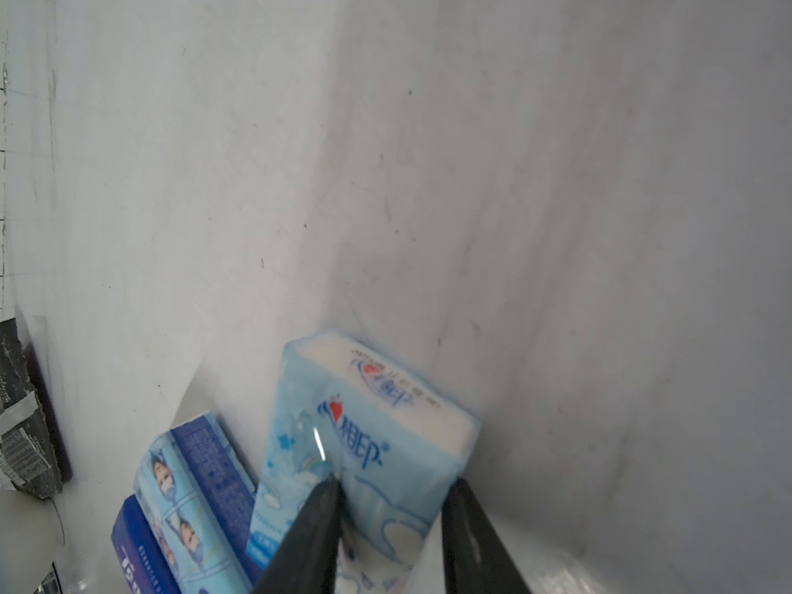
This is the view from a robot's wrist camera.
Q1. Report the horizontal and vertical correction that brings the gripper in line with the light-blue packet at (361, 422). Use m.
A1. left: 0.007 m, then up: 0.027 m

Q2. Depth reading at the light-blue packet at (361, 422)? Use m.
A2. 0.083 m

